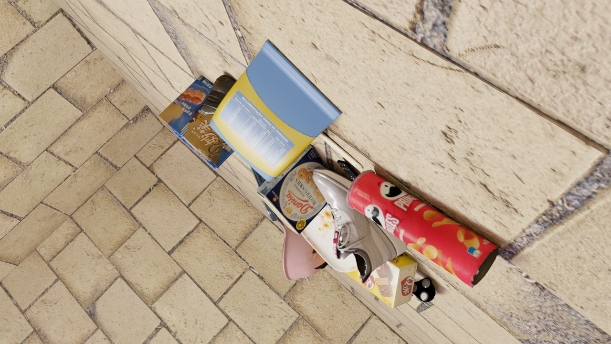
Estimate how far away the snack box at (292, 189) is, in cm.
92.7
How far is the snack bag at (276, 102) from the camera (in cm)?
71.8
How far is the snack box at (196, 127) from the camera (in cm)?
109.6
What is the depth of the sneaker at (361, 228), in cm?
90.1
